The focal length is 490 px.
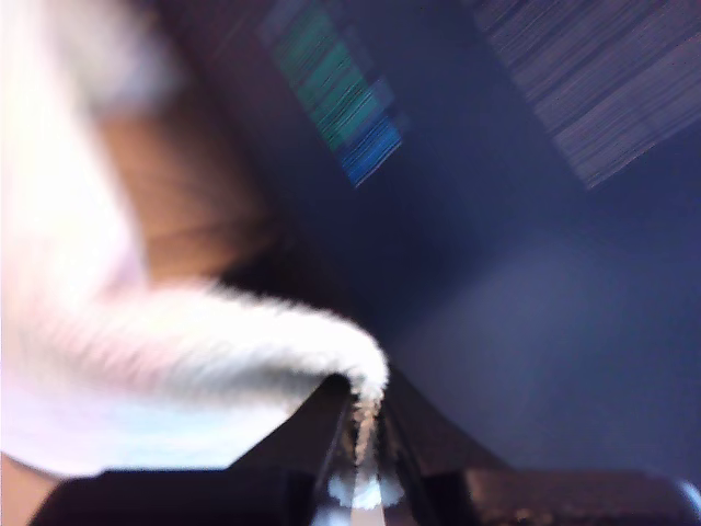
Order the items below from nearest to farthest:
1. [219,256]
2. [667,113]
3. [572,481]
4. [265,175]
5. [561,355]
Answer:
[572,481]
[667,113]
[561,355]
[265,175]
[219,256]

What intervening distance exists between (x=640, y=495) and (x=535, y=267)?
0.679ft

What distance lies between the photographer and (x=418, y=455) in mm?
82

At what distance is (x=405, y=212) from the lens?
10.75 inches

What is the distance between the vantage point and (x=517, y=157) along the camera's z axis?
242mm

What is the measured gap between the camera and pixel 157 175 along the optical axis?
1.323 ft

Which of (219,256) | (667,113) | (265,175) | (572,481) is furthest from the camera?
(219,256)

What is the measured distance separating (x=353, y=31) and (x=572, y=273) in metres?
0.166

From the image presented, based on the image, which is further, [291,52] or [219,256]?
[219,256]

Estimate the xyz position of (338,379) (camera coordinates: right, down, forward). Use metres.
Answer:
(-0.004, 0.026, 0.112)

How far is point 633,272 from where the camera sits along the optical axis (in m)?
0.232

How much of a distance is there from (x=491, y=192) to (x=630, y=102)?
0.231 feet

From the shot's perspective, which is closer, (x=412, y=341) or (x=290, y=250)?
(x=412, y=341)

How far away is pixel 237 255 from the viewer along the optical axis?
41.8cm

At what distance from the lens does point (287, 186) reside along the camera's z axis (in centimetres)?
30.4

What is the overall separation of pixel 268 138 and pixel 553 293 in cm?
18.5

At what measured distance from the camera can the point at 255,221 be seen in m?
0.451

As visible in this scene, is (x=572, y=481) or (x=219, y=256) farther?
(x=219, y=256)

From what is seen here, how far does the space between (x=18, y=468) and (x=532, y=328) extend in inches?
10.96

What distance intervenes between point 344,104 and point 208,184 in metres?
0.204

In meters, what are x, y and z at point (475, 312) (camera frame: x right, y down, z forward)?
(0.064, 0.026, 0.269)

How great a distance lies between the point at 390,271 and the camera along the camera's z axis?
28.5 centimetres

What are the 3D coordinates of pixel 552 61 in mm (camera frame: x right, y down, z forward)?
(89, -93, 227)
